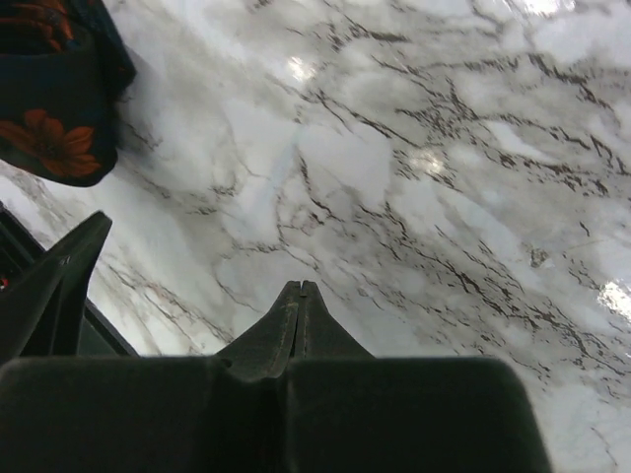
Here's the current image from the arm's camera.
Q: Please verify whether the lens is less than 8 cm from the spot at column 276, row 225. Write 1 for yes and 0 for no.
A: 0
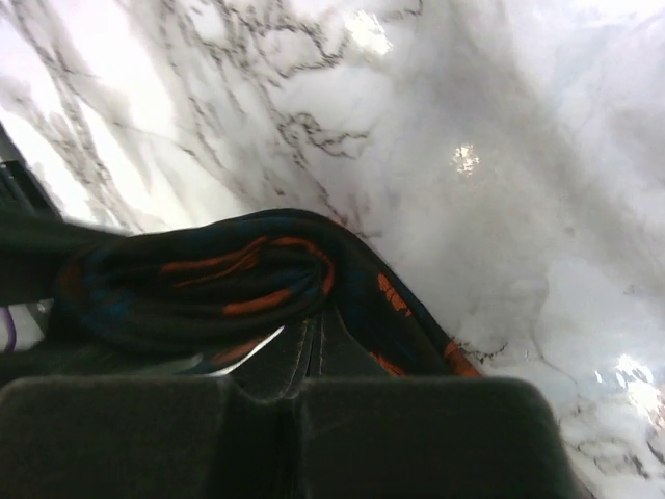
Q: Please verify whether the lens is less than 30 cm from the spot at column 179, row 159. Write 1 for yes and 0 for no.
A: 1
